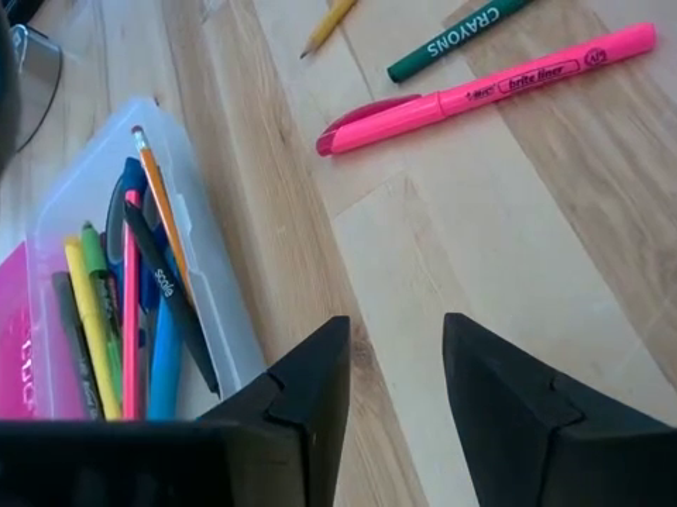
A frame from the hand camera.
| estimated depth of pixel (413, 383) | 172 mm |
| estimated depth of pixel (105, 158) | 301 mm |
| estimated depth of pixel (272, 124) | 257 mm |
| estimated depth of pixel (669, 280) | 133 mm |
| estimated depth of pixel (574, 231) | 152 mm |
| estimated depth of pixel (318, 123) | 236 mm |
